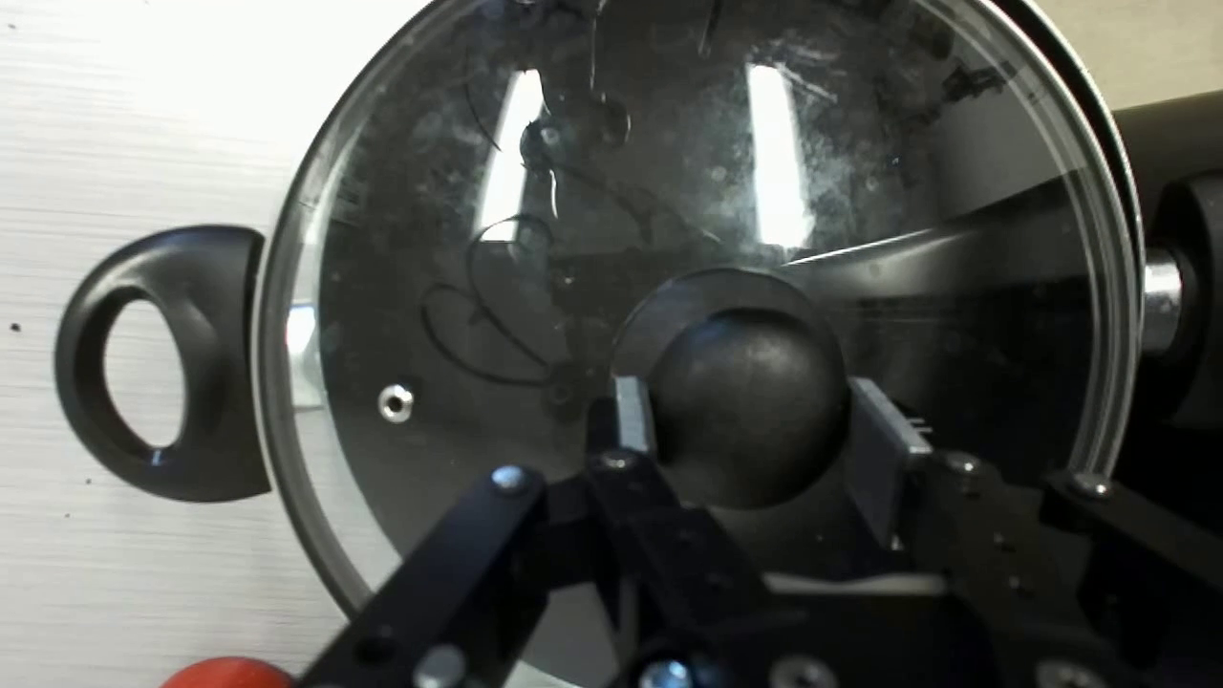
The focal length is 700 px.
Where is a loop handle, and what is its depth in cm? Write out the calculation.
Location: (222, 357)
Edge pixels: (158, 233), (163, 496)
Apparent size = sqrt((163 - 158)**2 + (496 - 233)**2) = 263 px
Real size ~ 7.6 cm
Depth = focal length * real size / apparent size = 700 * 7.6 / 263 = 20.2 cm
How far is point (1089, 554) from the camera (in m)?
0.11
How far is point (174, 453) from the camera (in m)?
0.20
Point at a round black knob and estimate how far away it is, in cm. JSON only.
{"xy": [750, 421], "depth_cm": 15.4}
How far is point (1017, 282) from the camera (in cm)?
20.5
